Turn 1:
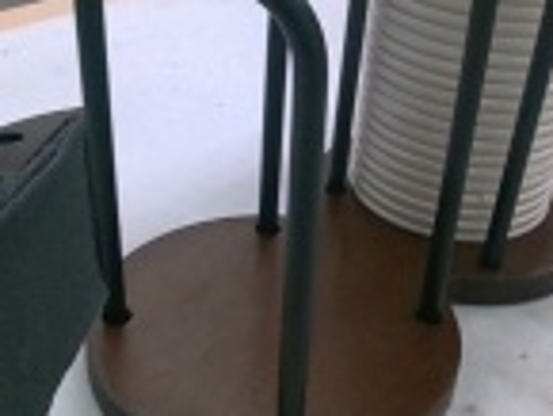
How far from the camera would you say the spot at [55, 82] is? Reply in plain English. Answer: I'd say 0.40 m.
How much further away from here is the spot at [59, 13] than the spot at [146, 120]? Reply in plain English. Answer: 0.11 m, approximately.
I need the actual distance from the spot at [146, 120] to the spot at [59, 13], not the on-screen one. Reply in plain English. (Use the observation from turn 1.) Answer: 0.14 m
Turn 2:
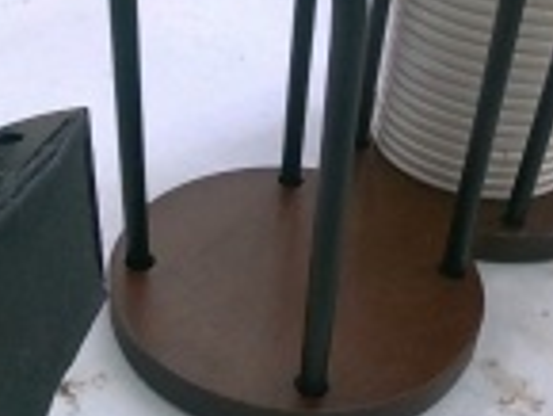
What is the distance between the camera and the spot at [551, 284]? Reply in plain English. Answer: Estimated at 0.26 m.
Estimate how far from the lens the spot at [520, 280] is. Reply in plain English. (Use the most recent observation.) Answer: Looks like 0.26 m.
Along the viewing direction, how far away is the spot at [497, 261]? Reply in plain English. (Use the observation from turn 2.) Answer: About 0.27 m.
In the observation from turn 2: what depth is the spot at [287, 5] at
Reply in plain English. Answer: I'd estimate 0.44 m.
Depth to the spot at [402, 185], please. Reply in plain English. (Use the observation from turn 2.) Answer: The spot at [402, 185] sits about 0.28 m away.
